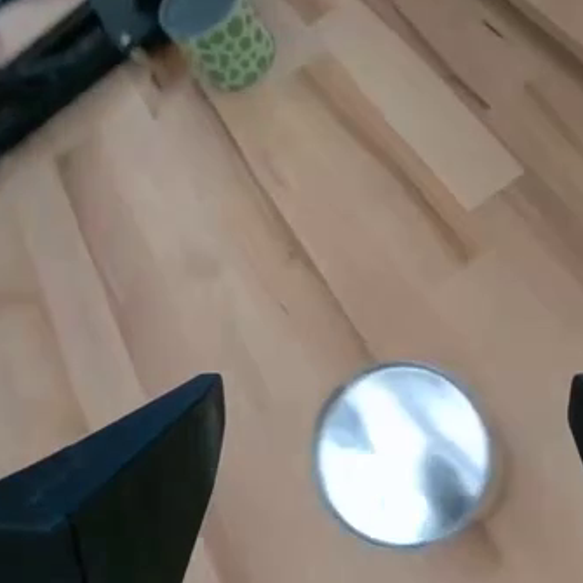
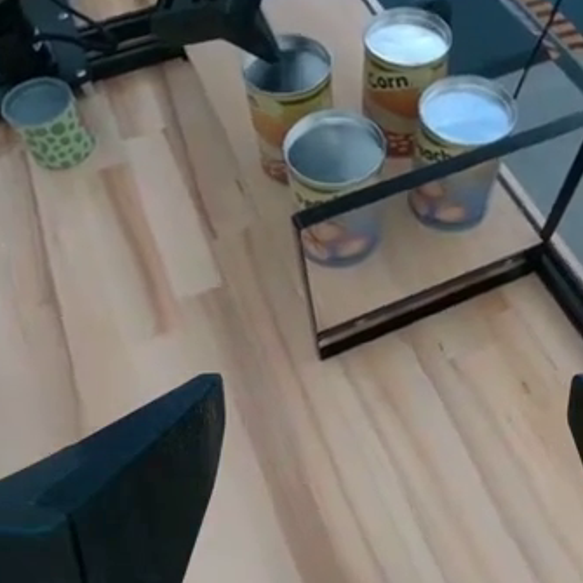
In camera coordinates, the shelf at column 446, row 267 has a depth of 445 mm.
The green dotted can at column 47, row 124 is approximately 53 mm in width.
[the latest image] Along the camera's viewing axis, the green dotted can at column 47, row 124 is 512 mm out.
